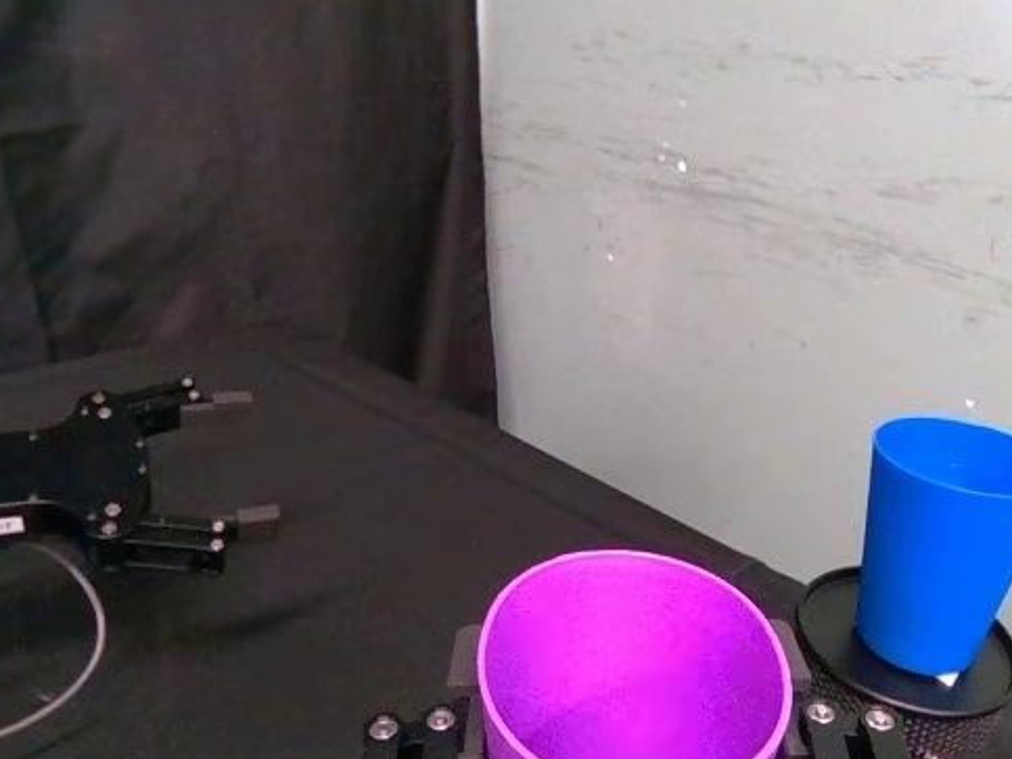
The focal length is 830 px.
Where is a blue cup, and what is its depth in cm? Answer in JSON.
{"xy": [962, 494], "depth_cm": 26.5}
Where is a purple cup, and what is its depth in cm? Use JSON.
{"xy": [636, 686], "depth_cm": 16.7}
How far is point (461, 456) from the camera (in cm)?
62.8
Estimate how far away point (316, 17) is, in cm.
80.3
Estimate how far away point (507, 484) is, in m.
0.596
